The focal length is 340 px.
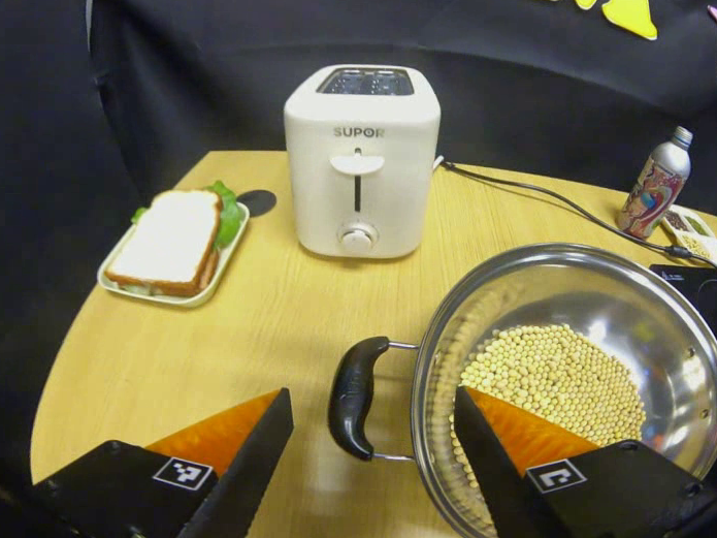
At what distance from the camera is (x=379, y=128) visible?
0.670 feet

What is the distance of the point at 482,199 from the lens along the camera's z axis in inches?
14.86

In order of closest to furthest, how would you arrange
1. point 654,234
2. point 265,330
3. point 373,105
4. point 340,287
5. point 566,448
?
point 566,448
point 373,105
point 265,330
point 340,287
point 654,234

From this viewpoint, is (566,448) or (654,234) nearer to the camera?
(566,448)

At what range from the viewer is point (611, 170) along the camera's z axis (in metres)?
0.514

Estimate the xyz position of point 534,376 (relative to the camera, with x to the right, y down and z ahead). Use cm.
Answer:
(13.0, 9.3, 21.0)

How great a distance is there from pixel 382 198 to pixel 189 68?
468 mm

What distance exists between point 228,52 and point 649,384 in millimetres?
714

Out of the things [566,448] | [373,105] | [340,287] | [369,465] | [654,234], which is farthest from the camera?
[654,234]

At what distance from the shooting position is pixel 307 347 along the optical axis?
234 mm

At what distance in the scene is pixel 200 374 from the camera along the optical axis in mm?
212

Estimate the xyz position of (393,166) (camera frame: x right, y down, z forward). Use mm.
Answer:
(24, -83, 226)

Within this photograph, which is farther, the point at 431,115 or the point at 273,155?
the point at 273,155

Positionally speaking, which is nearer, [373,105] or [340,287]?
[373,105]

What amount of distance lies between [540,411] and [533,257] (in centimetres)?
12.8

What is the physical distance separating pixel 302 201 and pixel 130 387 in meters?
0.221

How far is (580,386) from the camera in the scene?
7.79 inches

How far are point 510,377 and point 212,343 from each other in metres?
0.225

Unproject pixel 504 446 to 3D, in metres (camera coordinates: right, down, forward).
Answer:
(0.050, 0.073, 0.093)

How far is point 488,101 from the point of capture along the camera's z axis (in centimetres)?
44.9

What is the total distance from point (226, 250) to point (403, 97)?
21.0 cm

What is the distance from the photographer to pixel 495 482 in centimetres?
8.6

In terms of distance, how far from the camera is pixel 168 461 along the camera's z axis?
7.4 cm
